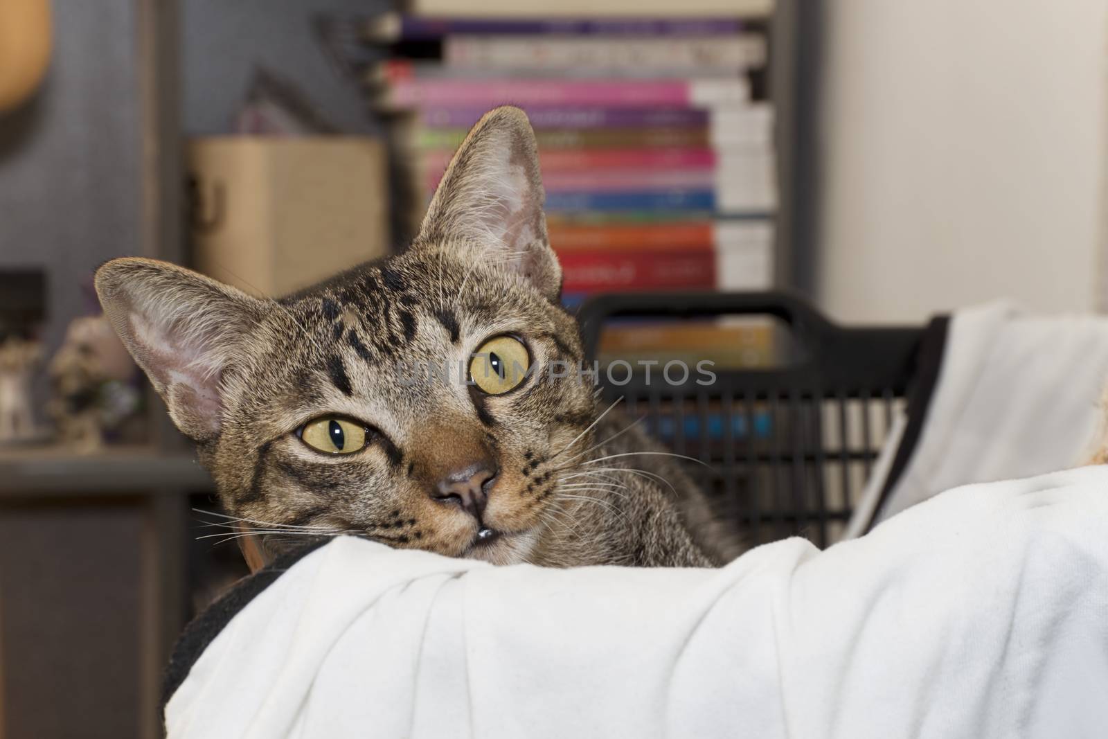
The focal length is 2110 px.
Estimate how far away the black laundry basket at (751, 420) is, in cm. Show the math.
Opposite edges: (582, 331), (927, 331)
Real size ≈ 13.3 cm
Size in pixels = 927 − 582 = 345 px
Depth = focal length × real size / size in pixels = 2110 × 13.3 / 345 = 81.3 cm
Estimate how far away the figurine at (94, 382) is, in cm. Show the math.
Opposite edges: (94, 314), (94, 450)
Real size ≈ 6.1 cm
Size in pixels = 450 − 314 = 136 px
Depth = focal length × real size / size in pixels = 2110 × 6.1 / 136 = 94.6 cm
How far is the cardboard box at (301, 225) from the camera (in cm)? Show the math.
Opposite edges: (194, 215), (388, 215)
Real size ≈ 8.6 cm
Size in pixels = 388 − 194 = 194 px
Depth = focal length × real size / size in pixels = 2110 × 8.6 / 194 = 93.5 cm
